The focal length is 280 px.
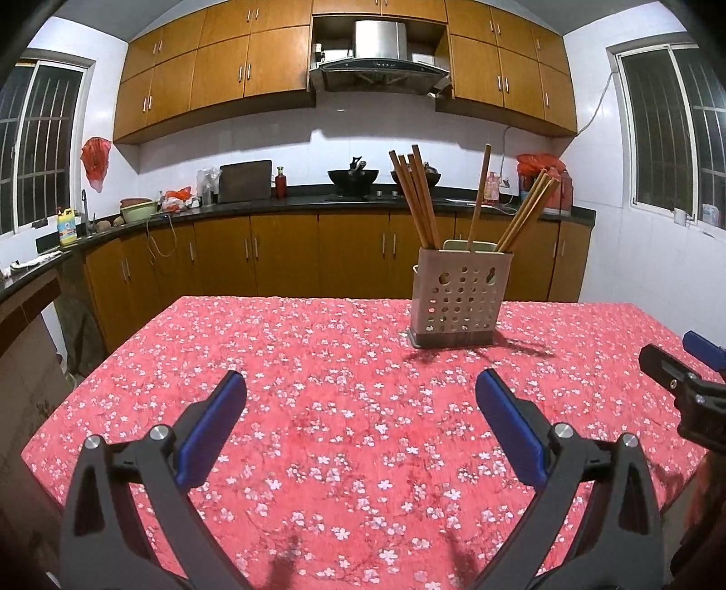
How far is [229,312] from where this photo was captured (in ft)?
1.567

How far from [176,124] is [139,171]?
65.8 cm

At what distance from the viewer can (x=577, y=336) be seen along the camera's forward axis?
0.401m

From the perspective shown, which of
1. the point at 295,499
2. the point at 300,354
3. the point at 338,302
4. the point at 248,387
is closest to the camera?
the point at 295,499

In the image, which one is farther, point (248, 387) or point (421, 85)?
point (421, 85)

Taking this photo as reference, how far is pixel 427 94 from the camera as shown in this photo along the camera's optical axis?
165.7 cm

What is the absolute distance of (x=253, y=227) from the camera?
1.417 m

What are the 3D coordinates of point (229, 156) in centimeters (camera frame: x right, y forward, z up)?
(-100.3, 175.5, 106.1)

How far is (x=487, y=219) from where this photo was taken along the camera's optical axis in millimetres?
1466

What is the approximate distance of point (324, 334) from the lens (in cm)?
42.1

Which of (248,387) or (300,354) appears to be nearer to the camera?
(248,387)

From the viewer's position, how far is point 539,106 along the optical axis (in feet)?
4.458

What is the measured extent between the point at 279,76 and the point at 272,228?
3.277 ft

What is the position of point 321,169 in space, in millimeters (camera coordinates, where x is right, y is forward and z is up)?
(-294, 1847, 906)

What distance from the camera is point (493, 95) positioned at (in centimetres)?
134.8

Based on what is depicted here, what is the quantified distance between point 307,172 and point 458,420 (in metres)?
1.952

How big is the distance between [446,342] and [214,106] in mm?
1954

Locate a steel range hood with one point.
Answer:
[380, 46]
